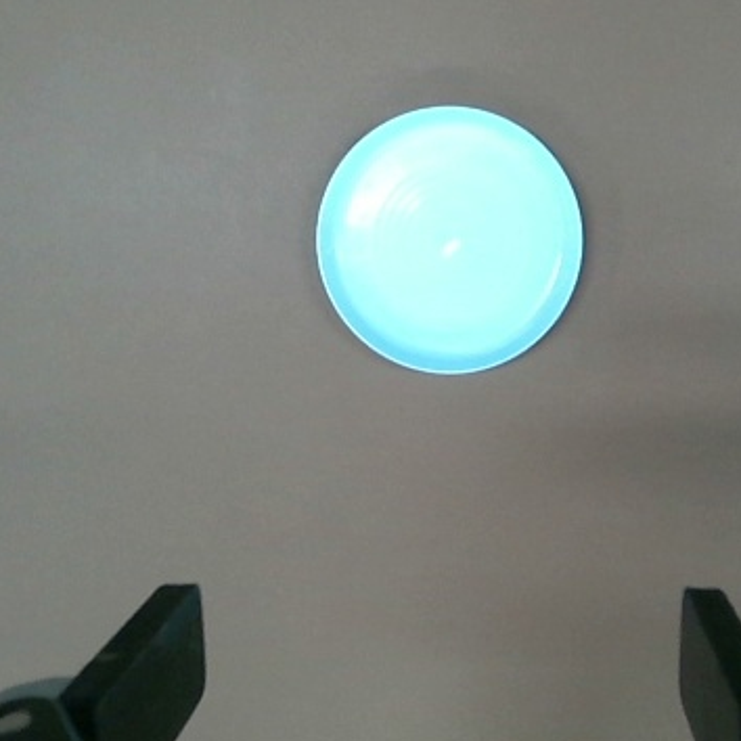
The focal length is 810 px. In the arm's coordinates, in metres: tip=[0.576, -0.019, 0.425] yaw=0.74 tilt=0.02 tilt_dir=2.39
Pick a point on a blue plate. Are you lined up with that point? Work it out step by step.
Blue plate: at (451, 225)
Where the gripper would land: (480, 373)
Offset right in the image: about -0.019 m
Offset up in the image: about 0.108 m
Image right, in the arm's axes = (cos(yaw), sin(yaw)) = (cos(0.74), sin(0.74)) = (0.738, 0.674)
Image up, in the arm's axes = (-sin(yaw), cos(yaw)) = (-0.674, 0.738)
Move = offset right * image right + offset up * image up = -0.019 * (0.738, 0.674) + 0.108 * (-0.674, 0.738) = (-0.087, 0.067) m
Goal = tip + move = (0.576, -0.019) + (-0.087, 0.067) = (0.489, 0.048) m
Distance to move = sqrt((-0.087)^2 + 0.067^2) = 0.110 m
Lined up (within 0.02 m)? 0.110 >= 0.02, so no
